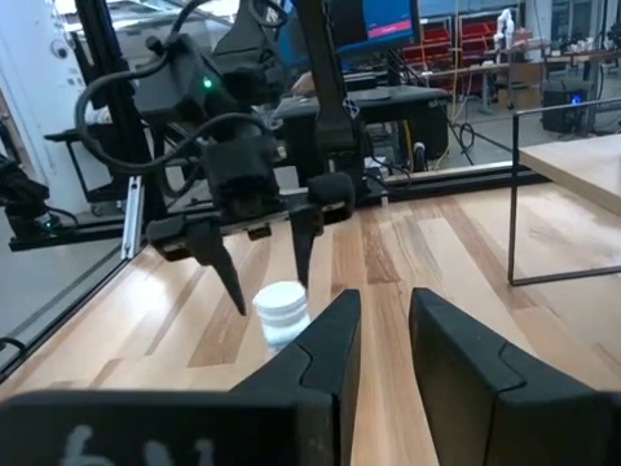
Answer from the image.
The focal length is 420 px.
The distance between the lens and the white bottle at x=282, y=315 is 316 millimeters.
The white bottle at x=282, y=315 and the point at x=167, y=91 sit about 201 millimeters from each other.
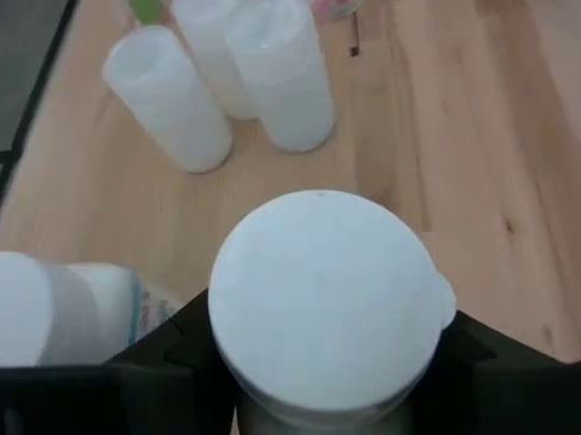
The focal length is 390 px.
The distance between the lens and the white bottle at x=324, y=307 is 67 millimeters.
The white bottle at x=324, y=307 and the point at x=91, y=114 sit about 214 millimeters from each other.
